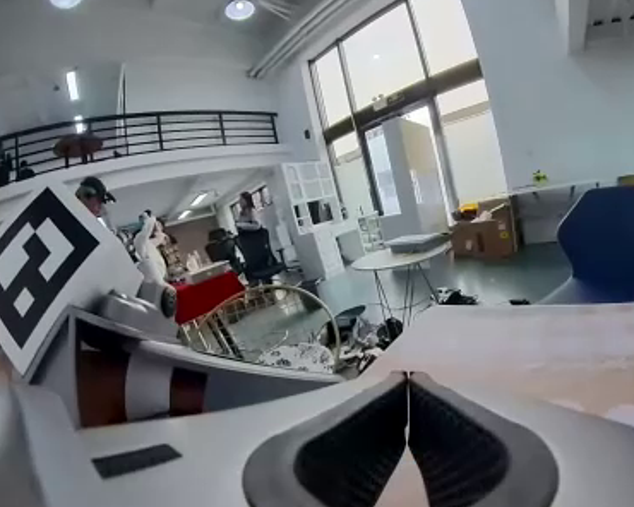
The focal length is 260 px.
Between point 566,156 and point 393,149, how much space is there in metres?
2.17

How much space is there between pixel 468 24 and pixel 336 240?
3836mm

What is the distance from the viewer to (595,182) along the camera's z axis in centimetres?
165.0

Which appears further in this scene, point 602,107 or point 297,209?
point 297,209

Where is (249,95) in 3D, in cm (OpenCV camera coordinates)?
(-169.1, -345.4, 545.4)

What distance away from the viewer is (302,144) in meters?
5.35

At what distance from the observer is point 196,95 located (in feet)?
16.06

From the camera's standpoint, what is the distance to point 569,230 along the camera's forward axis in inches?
27.74

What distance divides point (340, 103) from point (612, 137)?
15.275 ft

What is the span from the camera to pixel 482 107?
9.382 feet

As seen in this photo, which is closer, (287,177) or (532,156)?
(532,156)

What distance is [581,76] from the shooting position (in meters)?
1.52

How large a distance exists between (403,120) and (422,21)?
2.29 metres

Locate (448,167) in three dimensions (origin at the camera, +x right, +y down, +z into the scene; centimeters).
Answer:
(197.6, -138.3, 352.0)

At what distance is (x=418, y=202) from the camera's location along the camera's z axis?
2.88 metres

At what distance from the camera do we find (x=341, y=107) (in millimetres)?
4756

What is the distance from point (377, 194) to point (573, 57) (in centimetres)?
379.7

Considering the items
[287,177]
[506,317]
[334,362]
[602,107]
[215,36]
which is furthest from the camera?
[215,36]

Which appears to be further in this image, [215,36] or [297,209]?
[215,36]

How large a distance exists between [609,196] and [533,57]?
116.89 inches

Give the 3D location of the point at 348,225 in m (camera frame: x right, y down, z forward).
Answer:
(0.516, -0.474, 4.325)

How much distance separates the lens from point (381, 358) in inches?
18.69

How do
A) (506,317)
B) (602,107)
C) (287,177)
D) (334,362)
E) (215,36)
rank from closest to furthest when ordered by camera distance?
(506,317) → (334,362) → (602,107) → (287,177) → (215,36)
